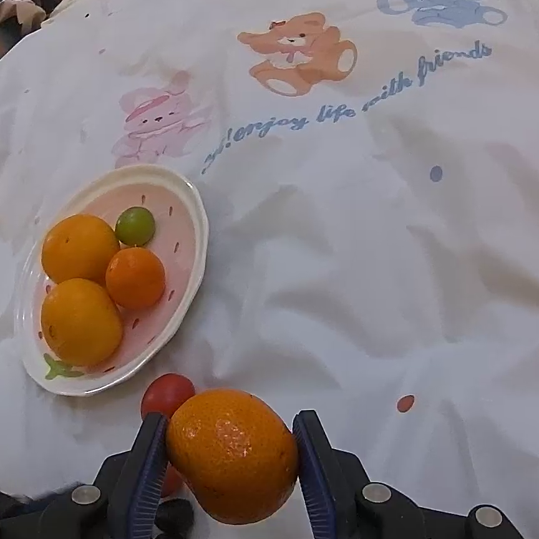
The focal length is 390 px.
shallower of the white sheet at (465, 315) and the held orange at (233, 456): the held orange
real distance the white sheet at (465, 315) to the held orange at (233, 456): 6 inches
